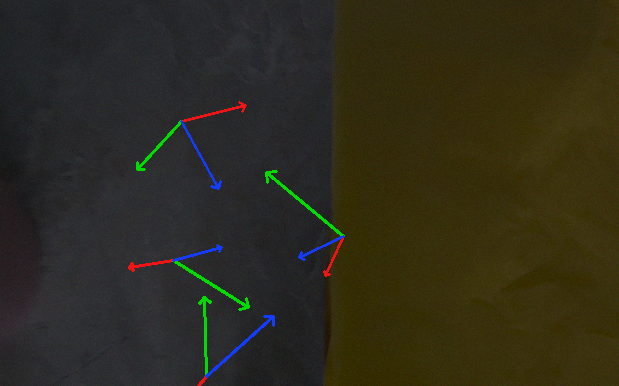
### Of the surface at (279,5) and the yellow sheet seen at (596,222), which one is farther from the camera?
I think the surface at (279,5).

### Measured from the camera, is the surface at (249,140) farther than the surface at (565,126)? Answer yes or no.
yes

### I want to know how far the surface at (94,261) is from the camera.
I'd estimate 295 mm.

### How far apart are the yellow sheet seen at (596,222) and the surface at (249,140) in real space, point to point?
That's roughly 173 mm.

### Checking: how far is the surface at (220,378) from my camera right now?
Approximately 279 mm.

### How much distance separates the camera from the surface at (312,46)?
Its depth is about 262 mm.

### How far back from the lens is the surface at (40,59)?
Depth: 298 mm.

